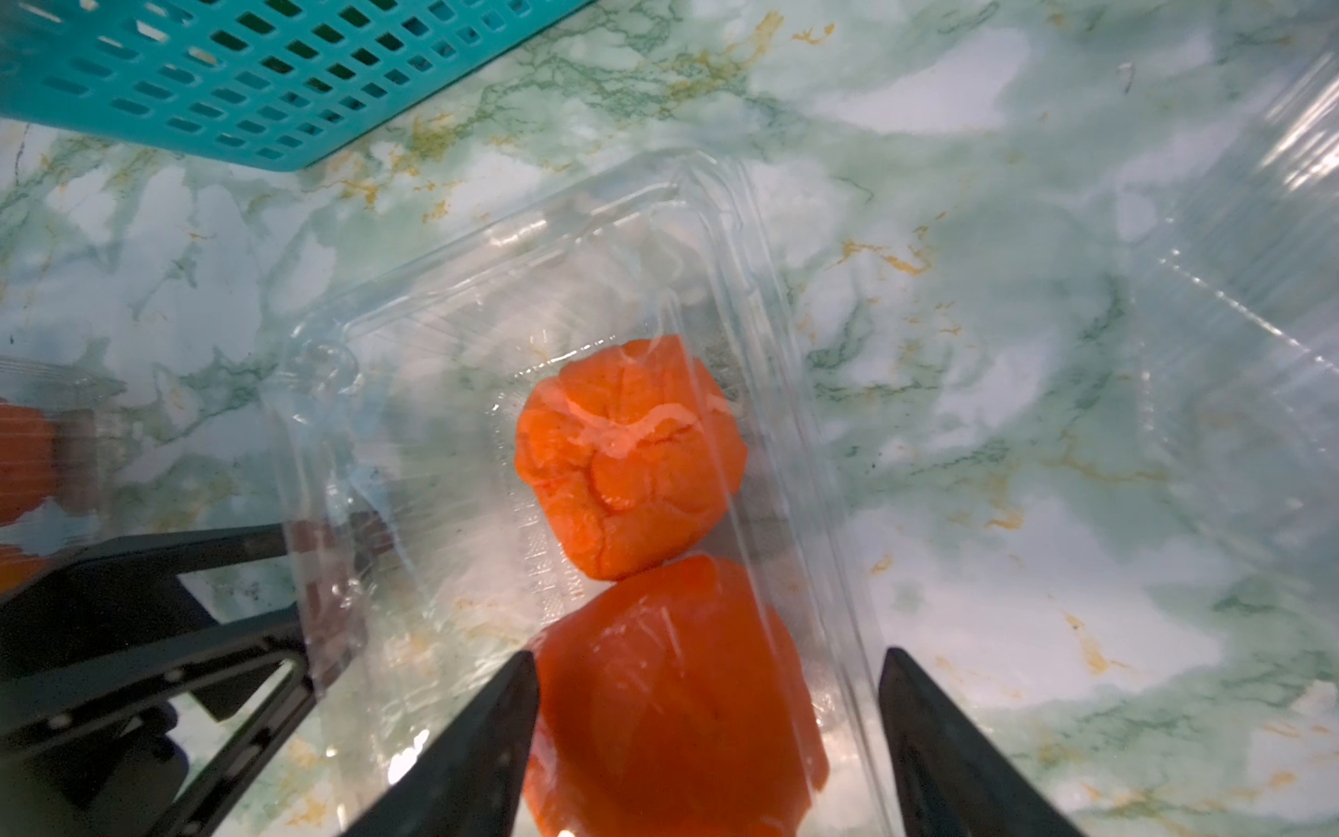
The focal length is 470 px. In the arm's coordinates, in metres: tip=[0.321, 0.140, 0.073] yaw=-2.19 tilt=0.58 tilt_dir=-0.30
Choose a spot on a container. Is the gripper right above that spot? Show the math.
Container: at (434, 573)
Spot straight below the gripper: (708, 648)
Offset right in the picture: about -0.120 m
Offset up in the picture: about -0.002 m
Picture right, in the arm's axes = (cos(yaw), sin(yaw)) = (cos(-2.19), sin(-2.19)) = (-0.580, -0.814)
Picture up, in the arm's axes = (-sin(yaw), cos(yaw)) = (0.814, -0.580)
Move = offset right * picture right + offset up * picture up = -0.120 * (-0.580, -0.814) + (-0.002) * (0.814, -0.580) = (0.068, 0.099) m
Goal = tip + move = (0.321, 0.140) + (0.068, 0.099) = (0.389, 0.239) m
Length of the move = sqrt(0.068^2 + 0.099^2) = 0.120 m
Lined up (within 0.02 m)? 0.120 >= 0.02, so no
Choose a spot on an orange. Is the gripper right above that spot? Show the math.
Orange: at (630, 446)
Spot straight below the gripper: (708, 648)
Offset right in the picture: about -0.023 m
Offset up in the picture: about 0.044 m
Picture right, in the arm's axes = (cos(yaw), sin(yaw)) = (cos(-2.19), sin(-2.19)) = (-0.580, -0.814)
Picture up, in the arm's axes = (-sin(yaw), cos(yaw)) = (0.814, -0.580)
Move = offset right * picture right + offset up * picture up = -0.023 * (-0.580, -0.814) + 0.044 * (0.814, -0.580) = (0.049, -0.007) m
Goal = tip + move = (0.321, 0.140) + (0.049, -0.007) = (0.370, 0.133) m
Length of the move = sqrt(0.049^2 + (-0.007)^2) = 0.049 m
Lined up (within 0.02 m)? 0.049 >= 0.02, so no
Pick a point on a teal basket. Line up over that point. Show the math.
Teal basket: at (253, 82)
Spot straight below the gripper: (708, 648)
Offset right in the picture: about -0.159 m
Offset up in the picture: about 0.159 m
Picture right, in the arm's axes = (cos(yaw), sin(yaw)) = (cos(-2.19), sin(-2.19)) = (-0.580, -0.814)
Picture up, in the arm's axes = (-sin(yaw), cos(yaw)) = (0.814, -0.580)
Move = offset right * picture right + offset up * picture up = -0.159 * (-0.580, -0.814) + 0.159 * (0.814, -0.580) = (0.222, 0.037) m
Goal = tip + move = (0.321, 0.140) + (0.222, 0.037) = (0.543, 0.177) m
Length of the move = sqrt(0.222^2 + 0.037^2) = 0.225 m
Lined up already (within 0.02 m)? 0.225 >= 0.02, so no
